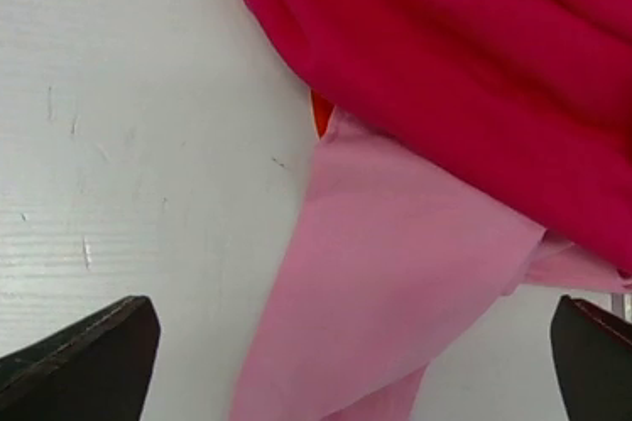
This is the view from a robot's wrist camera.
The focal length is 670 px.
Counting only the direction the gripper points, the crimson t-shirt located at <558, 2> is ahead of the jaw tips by 6 in.
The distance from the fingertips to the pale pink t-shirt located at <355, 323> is 5 in.
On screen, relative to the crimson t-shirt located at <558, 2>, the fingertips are lower.
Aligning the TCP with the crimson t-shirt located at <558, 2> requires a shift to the right.
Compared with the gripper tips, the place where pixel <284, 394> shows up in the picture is lower.
